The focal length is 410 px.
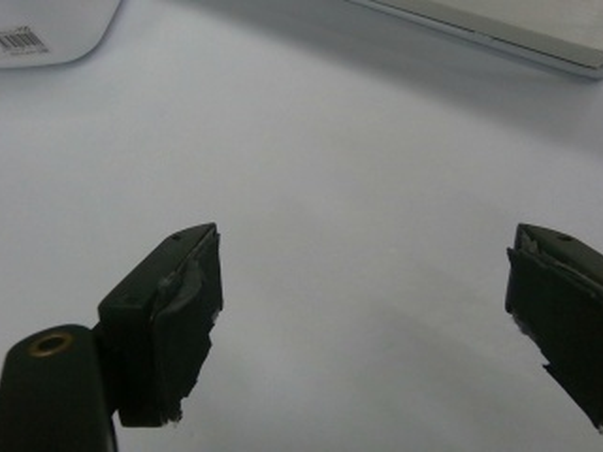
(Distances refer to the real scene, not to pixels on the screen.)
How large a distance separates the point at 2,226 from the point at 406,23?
23.6 centimetres

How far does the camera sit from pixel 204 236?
9.4 centimetres

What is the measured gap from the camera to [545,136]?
0.176 meters

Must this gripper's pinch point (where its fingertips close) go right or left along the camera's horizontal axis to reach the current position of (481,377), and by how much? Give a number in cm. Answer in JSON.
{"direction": "right", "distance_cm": 4.8}

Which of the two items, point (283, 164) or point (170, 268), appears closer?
point (170, 268)

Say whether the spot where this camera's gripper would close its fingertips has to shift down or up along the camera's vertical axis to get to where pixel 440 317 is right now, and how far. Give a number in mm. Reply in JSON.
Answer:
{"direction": "down", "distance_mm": 29}

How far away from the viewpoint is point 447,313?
153mm

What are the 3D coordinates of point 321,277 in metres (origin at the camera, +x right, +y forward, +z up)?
(0.008, 0.170, -0.021)

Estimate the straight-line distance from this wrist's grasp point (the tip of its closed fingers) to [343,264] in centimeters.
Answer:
6.0

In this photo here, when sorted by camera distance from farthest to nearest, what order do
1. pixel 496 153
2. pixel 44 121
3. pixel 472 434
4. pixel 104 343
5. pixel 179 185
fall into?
pixel 44 121, pixel 179 185, pixel 496 153, pixel 472 434, pixel 104 343

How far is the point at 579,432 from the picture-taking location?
129 mm

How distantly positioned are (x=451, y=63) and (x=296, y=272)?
0.133 metres

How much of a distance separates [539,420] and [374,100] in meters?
0.154

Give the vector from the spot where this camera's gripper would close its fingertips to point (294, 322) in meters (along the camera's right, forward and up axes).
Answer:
(-0.019, 0.052, -0.032)

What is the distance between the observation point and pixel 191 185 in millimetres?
203

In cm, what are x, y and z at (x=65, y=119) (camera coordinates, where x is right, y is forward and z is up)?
(-13.4, 24.1, 6.1)

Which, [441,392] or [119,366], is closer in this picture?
[119,366]

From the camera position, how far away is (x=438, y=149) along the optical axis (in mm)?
185

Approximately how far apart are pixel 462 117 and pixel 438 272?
7.9 cm

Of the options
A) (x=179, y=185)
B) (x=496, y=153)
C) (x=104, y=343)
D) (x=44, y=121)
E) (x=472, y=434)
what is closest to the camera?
(x=104, y=343)

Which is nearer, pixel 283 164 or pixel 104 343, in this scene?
pixel 104 343

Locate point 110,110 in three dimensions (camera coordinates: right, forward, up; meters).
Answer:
(-0.107, 0.237, 0.065)

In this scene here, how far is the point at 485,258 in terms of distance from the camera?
0.523 feet

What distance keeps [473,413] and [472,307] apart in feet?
0.122

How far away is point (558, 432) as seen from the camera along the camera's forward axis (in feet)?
0.426

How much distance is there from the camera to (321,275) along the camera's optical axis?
17.0 cm

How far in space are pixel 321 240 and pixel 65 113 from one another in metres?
0.173
